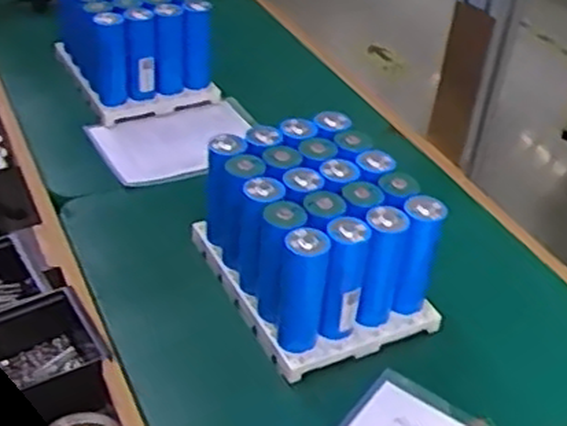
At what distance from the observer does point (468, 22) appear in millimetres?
1037

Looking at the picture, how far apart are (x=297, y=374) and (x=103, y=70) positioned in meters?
0.59

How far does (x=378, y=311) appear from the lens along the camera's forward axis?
0.79 metres

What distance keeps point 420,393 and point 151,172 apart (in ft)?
1.50

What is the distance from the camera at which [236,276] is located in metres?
0.84

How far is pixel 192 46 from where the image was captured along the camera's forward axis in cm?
111.0

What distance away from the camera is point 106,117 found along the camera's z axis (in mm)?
1122

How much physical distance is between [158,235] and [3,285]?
18.2cm

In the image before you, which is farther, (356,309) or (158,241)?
(158,241)

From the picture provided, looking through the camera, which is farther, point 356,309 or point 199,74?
point 199,74

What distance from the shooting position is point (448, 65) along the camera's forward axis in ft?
3.59

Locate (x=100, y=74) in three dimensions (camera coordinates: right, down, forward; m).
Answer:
(-0.265, -0.200, 1.136)

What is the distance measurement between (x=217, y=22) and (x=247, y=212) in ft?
2.23

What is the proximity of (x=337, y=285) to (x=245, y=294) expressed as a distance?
0.13 m

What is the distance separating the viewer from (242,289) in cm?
82.2

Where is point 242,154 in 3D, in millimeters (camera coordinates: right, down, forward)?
(-42, -60, 804)

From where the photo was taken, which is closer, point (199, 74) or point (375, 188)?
point (375, 188)

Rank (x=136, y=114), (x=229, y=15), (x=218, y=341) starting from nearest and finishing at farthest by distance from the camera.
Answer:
(x=218, y=341), (x=136, y=114), (x=229, y=15)

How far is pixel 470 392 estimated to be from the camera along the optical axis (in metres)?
0.88

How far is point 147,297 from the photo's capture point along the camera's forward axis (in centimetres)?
84.4

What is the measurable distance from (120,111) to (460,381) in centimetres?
60.3

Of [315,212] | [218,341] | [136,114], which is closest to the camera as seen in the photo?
[315,212]

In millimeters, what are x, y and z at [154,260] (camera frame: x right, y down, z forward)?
(-146, 54, 886)
